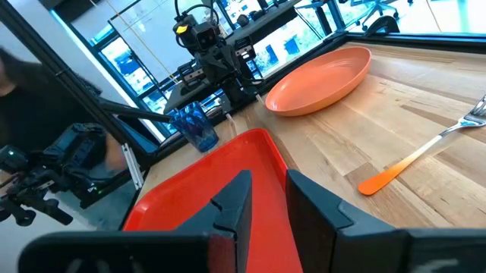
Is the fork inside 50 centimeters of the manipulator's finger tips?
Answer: Yes.
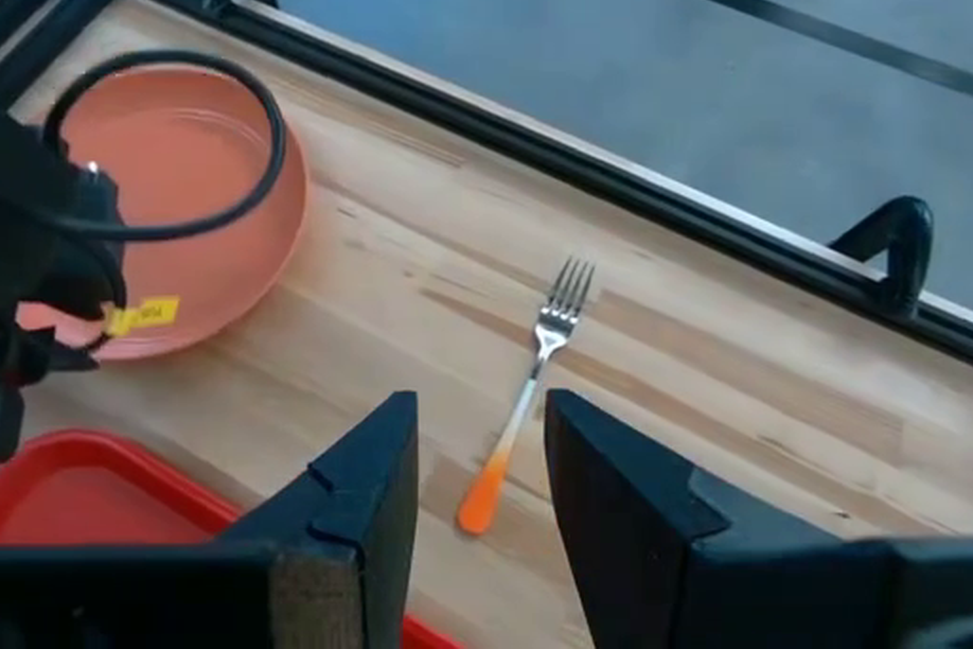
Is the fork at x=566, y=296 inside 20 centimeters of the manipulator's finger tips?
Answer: No.
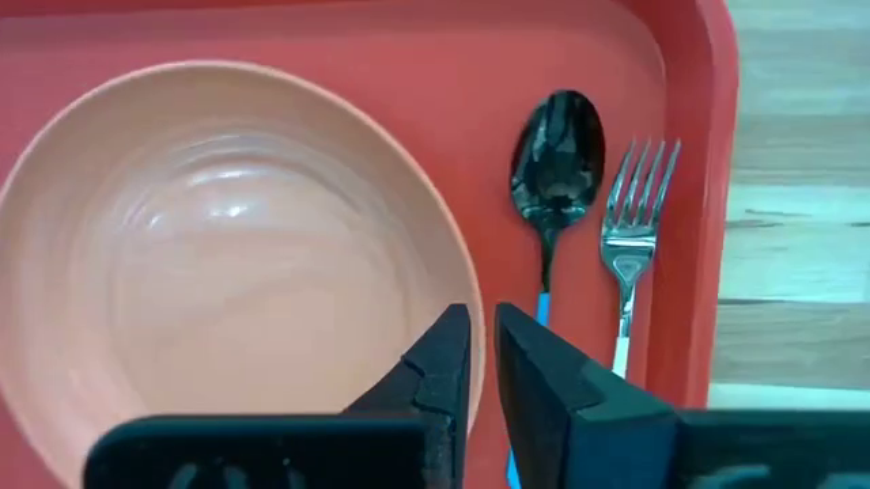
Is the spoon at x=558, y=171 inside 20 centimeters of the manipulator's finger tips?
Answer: Yes.
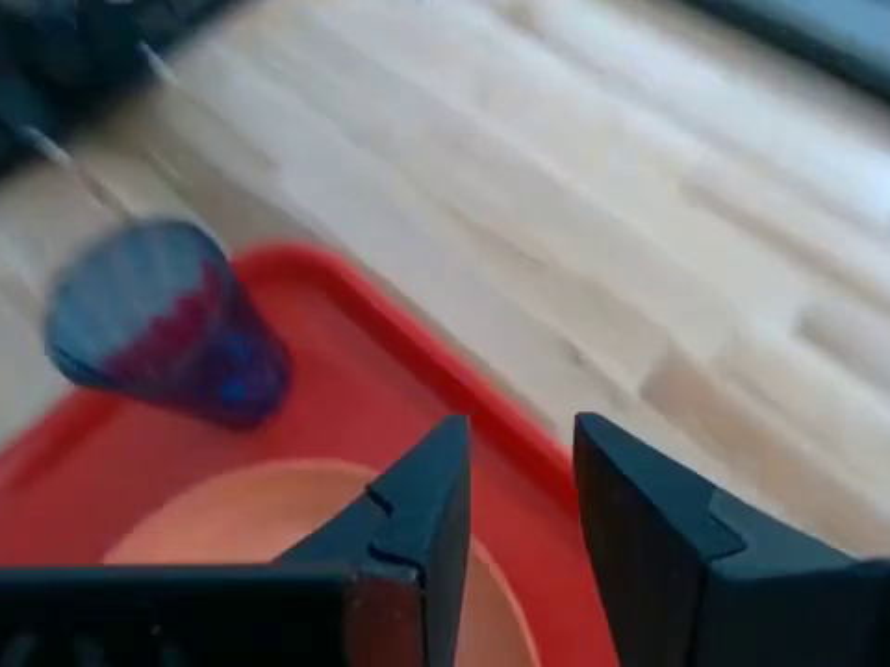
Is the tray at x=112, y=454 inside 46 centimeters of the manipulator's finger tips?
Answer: Yes.
